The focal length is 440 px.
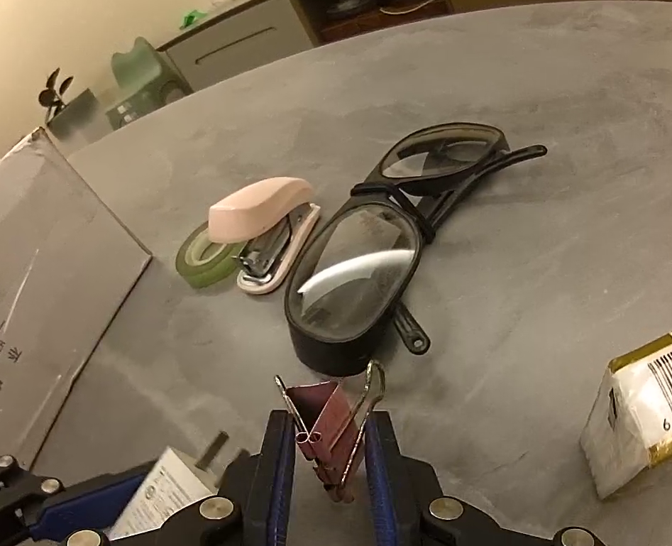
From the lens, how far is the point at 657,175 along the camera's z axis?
0.16 meters

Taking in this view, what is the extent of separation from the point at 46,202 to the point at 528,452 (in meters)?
0.26

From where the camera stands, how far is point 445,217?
0.612ft

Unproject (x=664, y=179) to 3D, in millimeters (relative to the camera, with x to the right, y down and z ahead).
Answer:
(149, -46, 155)

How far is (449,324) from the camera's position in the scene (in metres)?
0.16

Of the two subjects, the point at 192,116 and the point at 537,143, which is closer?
the point at 537,143

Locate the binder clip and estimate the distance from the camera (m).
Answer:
(331,434), 0.106 m

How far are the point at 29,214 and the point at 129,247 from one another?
0.245 feet

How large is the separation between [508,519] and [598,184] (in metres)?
0.15

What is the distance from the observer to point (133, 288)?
10.61 inches

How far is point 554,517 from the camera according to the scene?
9.8cm

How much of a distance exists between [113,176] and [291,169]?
1.019 feet

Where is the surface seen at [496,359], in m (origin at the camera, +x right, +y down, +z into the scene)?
(0.055, 0.029, 0.140)

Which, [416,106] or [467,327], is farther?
[416,106]

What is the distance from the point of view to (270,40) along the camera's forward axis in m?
1.42

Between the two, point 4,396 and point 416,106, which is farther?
point 416,106

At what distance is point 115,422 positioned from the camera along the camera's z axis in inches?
7.67

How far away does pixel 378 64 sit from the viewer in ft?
1.16
